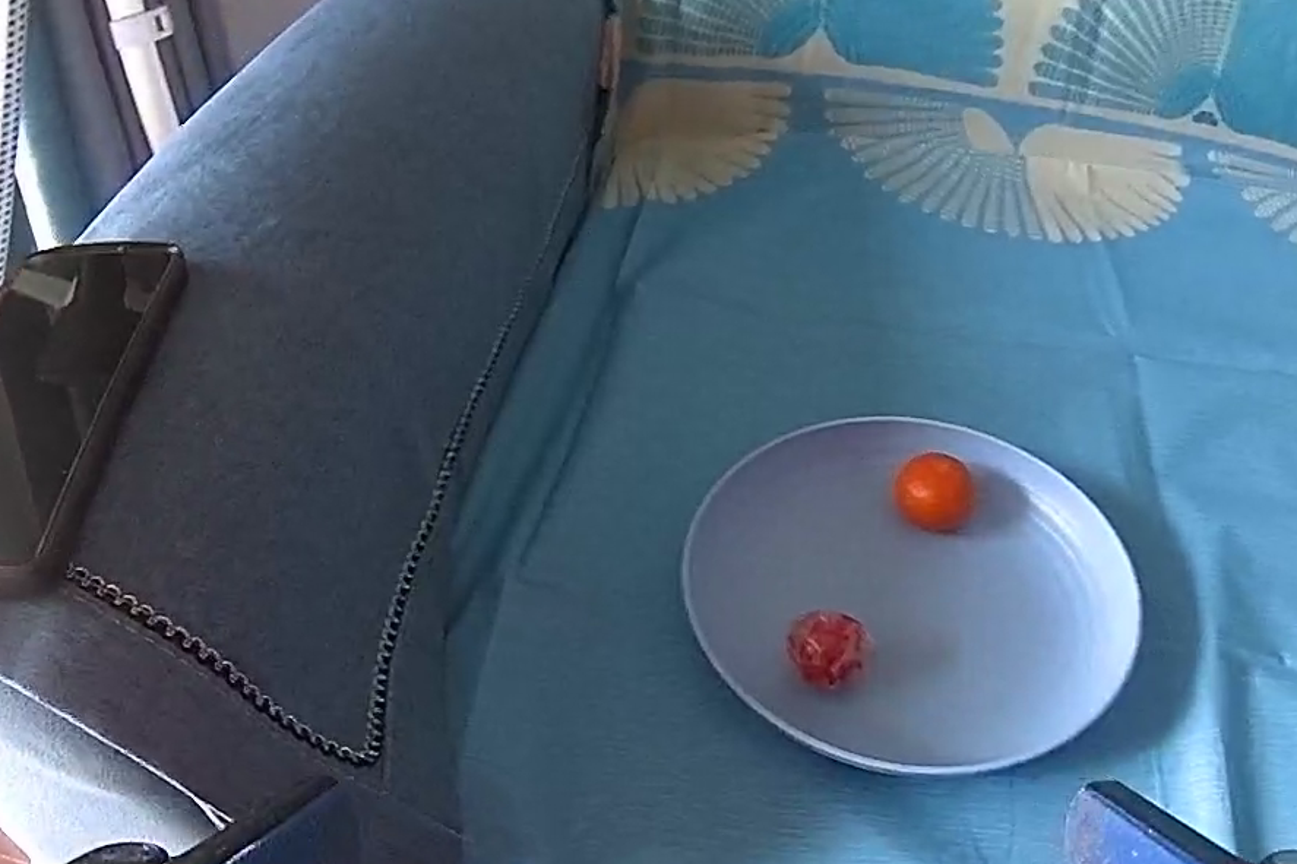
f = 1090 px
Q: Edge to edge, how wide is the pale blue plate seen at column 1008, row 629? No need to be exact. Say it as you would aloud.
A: Nineteen centimetres.
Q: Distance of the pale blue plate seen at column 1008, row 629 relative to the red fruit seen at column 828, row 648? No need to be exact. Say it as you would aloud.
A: Nine centimetres.
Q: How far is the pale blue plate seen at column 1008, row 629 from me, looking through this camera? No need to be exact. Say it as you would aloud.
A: Forty-five centimetres.
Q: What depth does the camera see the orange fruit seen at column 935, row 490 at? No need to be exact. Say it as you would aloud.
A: Forty-eight centimetres.
